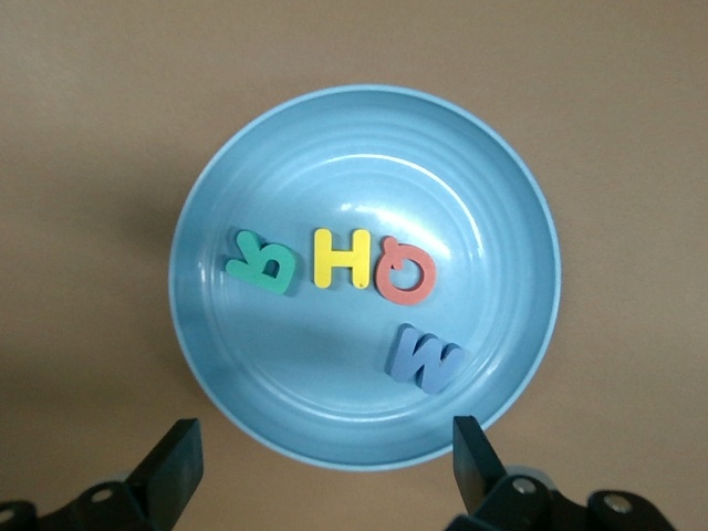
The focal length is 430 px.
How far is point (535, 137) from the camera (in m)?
0.23
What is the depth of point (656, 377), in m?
0.25
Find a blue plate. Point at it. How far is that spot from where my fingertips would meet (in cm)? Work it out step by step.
Where the fingertips would meet: at (328, 423), depth: about 16.4 cm
Blue plate: at (288, 166), depth: about 22.3 cm
Forward = object depth - fingertip depth = 22.3 - 16.4 = 5.9 cm
Right of the fingertips: about -2.5 cm
Down from the fingertips: about -11.2 cm
Total distance = sqrt(forward^2 + right^2 + down^2) = sqrt(5.9^2 + (-2.5)^2 + (-11.2)^2) = 12.9 cm
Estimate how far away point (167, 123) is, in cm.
22.4
